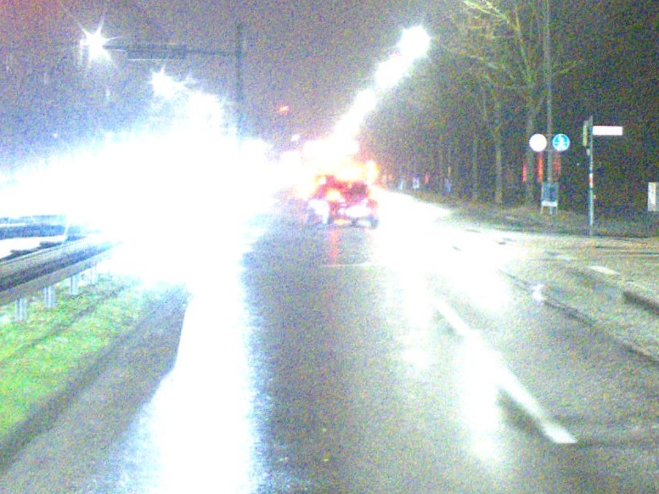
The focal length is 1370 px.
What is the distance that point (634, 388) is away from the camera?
10437 mm

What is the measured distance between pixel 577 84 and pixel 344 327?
39.7 m

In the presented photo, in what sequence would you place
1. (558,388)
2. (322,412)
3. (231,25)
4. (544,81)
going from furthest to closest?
(544,81), (231,25), (558,388), (322,412)

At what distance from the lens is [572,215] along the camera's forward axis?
50424 millimetres

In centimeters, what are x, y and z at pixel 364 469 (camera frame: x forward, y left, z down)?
(758, -19, 117)

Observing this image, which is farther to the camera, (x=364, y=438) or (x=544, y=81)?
(x=544, y=81)

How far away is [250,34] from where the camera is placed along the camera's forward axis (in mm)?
41836

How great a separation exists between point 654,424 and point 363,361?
3.53 meters

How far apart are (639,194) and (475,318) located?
48.0 m

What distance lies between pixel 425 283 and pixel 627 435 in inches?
440

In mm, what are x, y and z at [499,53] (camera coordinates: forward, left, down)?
(55500, -6953, -7520)

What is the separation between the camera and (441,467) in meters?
7.65

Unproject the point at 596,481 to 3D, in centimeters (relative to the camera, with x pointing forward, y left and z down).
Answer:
(730, -142, 118)

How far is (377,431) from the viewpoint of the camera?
8.61m

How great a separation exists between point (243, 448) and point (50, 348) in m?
3.16

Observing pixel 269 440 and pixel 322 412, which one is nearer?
pixel 269 440

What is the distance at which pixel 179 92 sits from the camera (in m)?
41.8

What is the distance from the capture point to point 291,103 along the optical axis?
4196 cm

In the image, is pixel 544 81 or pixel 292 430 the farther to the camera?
pixel 544 81

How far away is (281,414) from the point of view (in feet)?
30.0

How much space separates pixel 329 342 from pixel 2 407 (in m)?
5.59

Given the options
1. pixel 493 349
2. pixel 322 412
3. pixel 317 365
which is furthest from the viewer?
pixel 493 349

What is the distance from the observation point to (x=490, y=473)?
7.49 meters
